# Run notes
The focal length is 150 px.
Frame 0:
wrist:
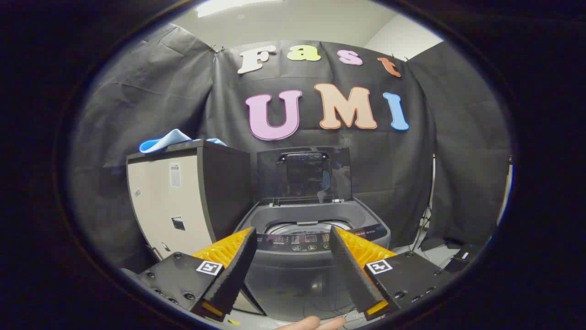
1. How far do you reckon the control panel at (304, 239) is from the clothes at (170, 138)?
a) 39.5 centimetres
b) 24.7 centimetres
a
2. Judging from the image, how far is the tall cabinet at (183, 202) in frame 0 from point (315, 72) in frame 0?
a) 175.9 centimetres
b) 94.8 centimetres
b
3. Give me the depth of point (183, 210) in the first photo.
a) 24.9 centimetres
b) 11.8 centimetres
a
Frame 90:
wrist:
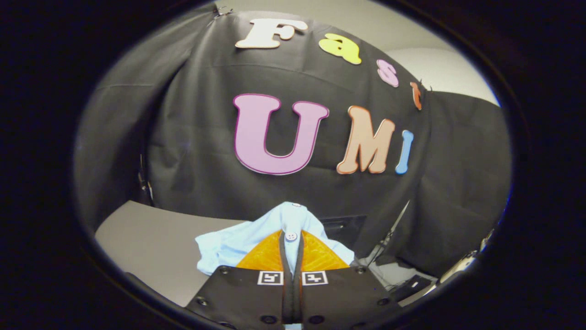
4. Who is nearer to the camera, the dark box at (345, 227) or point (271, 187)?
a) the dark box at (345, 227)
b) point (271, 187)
a
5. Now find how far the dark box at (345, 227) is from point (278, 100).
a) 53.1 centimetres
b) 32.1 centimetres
a
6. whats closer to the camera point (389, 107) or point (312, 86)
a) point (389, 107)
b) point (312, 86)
b
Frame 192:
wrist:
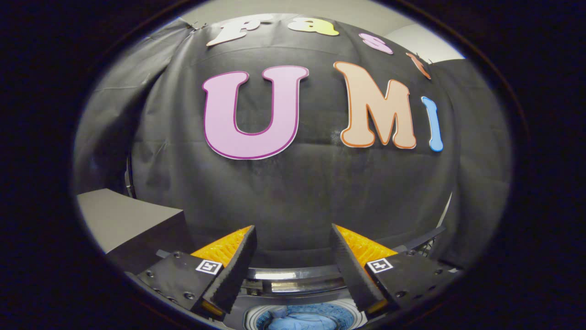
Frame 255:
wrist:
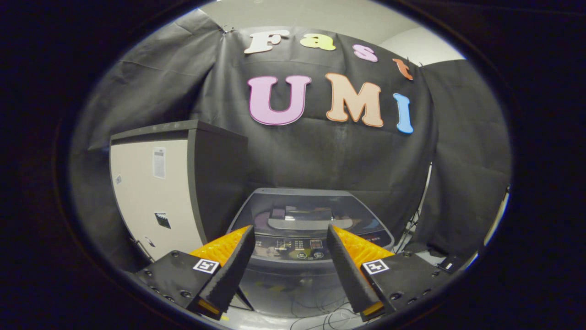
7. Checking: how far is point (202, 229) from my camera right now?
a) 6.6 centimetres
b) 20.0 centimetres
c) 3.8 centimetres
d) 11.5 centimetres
b
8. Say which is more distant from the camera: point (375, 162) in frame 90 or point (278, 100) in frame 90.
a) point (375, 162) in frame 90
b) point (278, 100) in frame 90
a
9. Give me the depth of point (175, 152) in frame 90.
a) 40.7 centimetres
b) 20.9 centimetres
a
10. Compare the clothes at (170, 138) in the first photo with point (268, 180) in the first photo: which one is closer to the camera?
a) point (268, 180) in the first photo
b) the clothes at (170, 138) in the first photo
b
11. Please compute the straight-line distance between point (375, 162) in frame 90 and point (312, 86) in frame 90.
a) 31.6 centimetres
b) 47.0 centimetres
b
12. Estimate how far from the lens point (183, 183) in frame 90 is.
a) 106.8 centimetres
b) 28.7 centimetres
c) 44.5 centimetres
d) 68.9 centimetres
c
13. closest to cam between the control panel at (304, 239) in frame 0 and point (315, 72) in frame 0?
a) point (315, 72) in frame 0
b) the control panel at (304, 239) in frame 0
b
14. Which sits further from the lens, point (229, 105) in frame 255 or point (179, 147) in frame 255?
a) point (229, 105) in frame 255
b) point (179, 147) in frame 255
a
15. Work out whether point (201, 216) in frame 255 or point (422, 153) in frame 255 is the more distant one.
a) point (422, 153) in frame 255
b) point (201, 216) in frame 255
a
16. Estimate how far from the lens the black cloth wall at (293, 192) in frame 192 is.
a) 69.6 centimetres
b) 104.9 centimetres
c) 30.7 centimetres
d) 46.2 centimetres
c
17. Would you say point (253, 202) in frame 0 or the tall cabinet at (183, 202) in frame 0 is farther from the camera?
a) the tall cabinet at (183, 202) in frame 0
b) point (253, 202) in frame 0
b
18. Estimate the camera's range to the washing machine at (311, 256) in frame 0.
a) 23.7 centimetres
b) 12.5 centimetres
a
